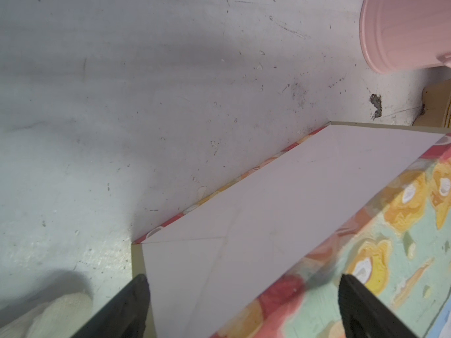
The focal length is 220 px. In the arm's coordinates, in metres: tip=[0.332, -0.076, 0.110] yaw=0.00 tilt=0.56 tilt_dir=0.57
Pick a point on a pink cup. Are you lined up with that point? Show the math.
Pink cup: pixel (447, 17)
Spot straight below the gripper: (245, 290)
Gap right in the image ~ 0.183 m
Gap up in the image ~ 0.139 m
Image right, in the arm's axes = (cos(yaw), sin(yaw)) = (cos(0.00), sin(0.00)) = (1.000, 0.000)
Image up, in the arm's axes = (-sin(yaw), cos(yaw)) = (0.000, 1.000)
Move = gap right * image right + gap up * image up = 0.183 * (1.000, 0.000) + 0.139 * (0.000, 1.000) = (0.183, 0.139) m
Target = tip + move = (0.332, -0.076) + (0.183, 0.139) = (0.515, 0.063) m
Distance to move = sqrt(0.183**2 + 0.139**2) = 0.230 m
Lined up (within 0.02 m)? 0.230 >= 0.02, so no
